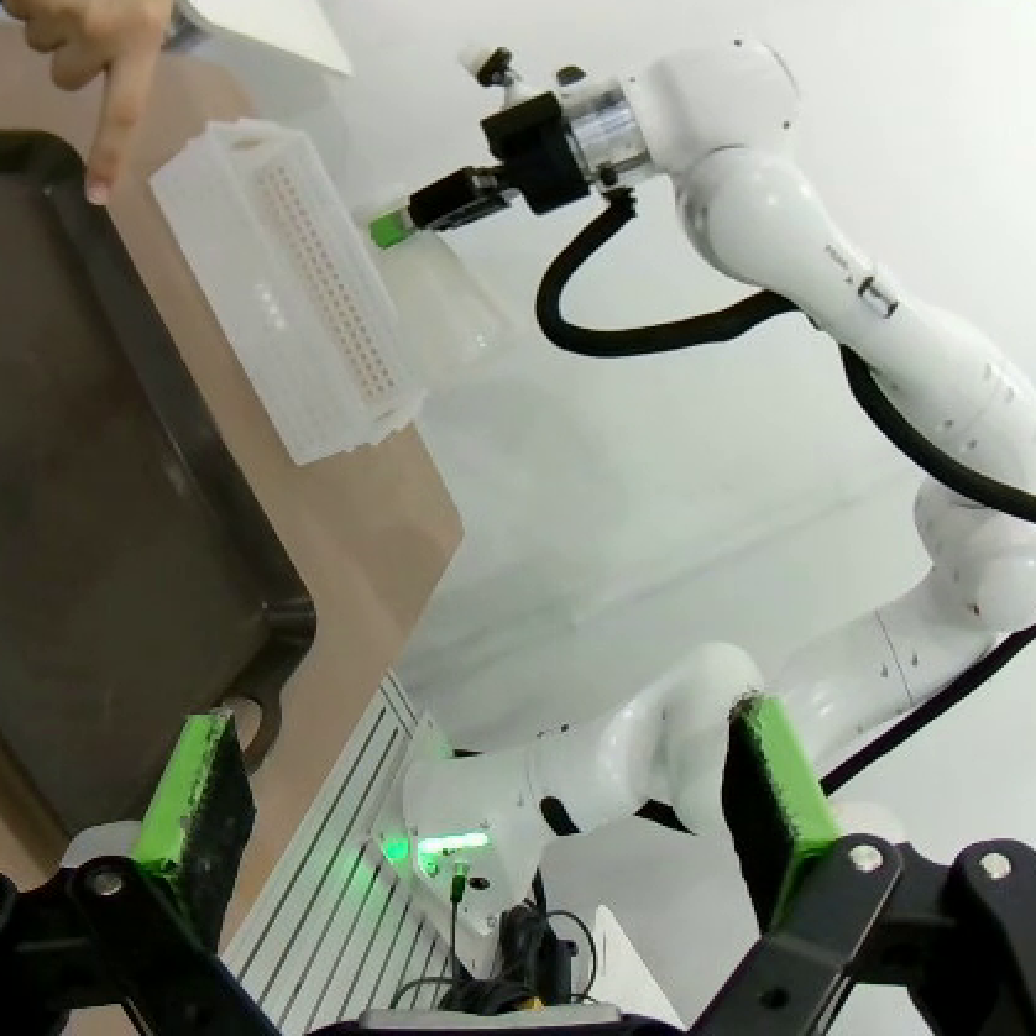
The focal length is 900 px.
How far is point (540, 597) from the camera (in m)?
1.76
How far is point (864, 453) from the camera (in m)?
1.53
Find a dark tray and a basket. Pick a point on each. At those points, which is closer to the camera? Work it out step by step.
Dark tray: at (75, 530), depth ≈ 45.7 cm
Basket: at (278, 300), depth ≈ 67.4 cm
Depths: 45.7 < 67.4
Closer: dark tray
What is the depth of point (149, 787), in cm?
42.4
